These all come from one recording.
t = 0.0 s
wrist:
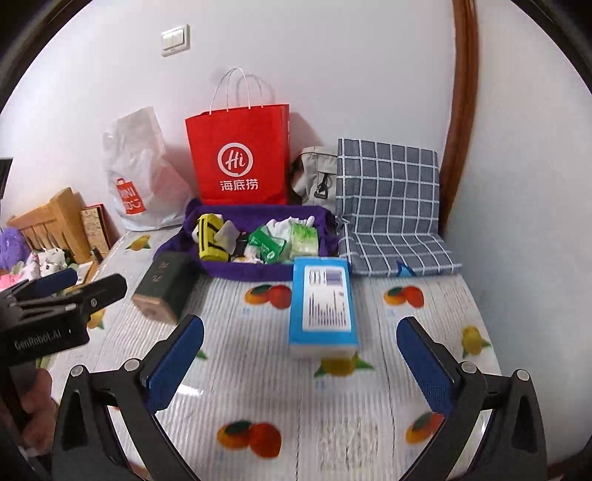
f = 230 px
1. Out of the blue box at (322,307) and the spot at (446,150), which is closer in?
The blue box at (322,307).
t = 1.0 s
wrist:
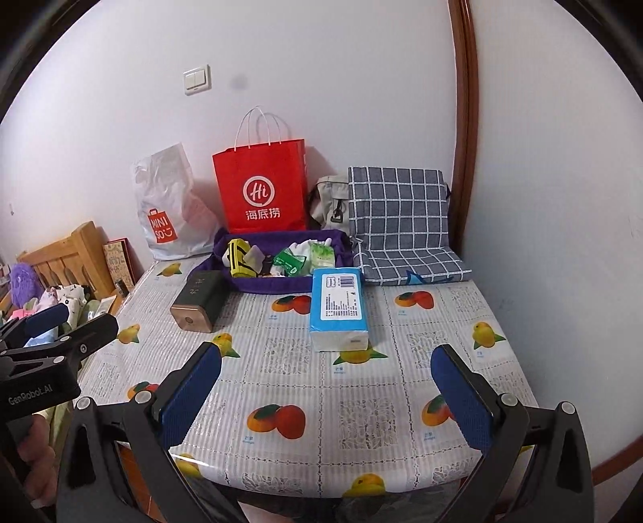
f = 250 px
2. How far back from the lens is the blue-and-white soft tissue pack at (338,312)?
388 millimeters.
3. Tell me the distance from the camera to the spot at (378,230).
594 millimeters.
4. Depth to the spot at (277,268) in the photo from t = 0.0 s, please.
401 millimeters.
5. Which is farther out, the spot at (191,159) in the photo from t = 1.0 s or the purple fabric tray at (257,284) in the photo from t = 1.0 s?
The spot at (191,159) in the photo from t = 1.0 s.
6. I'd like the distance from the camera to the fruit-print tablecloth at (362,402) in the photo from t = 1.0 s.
315 millimeters.
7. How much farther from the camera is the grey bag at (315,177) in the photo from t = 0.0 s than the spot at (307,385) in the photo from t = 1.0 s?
187 millimeters.
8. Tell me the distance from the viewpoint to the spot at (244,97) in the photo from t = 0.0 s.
485 millimeters.
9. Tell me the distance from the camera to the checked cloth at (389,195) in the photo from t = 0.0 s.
474 millimeters.
